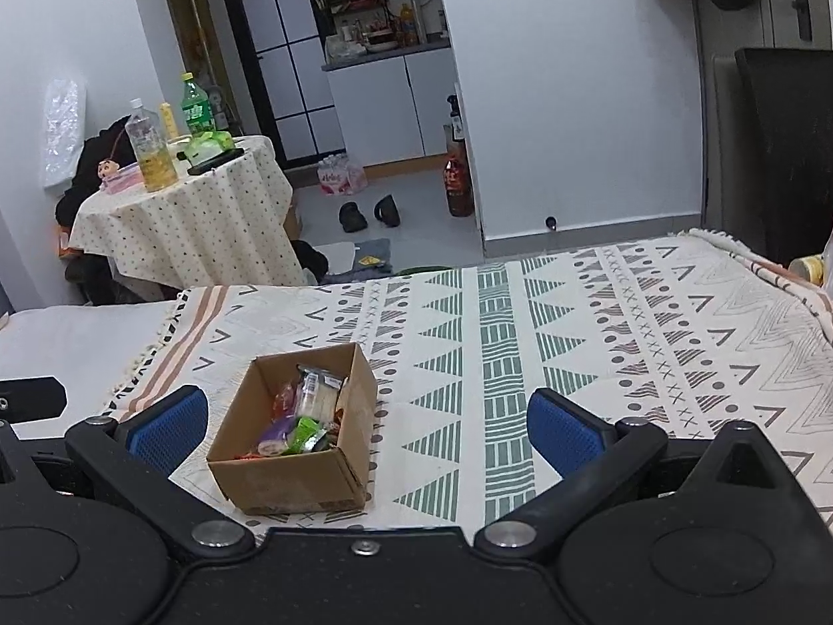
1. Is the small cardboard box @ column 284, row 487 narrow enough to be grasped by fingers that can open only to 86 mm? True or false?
False
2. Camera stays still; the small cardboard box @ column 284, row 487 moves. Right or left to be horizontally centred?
Right
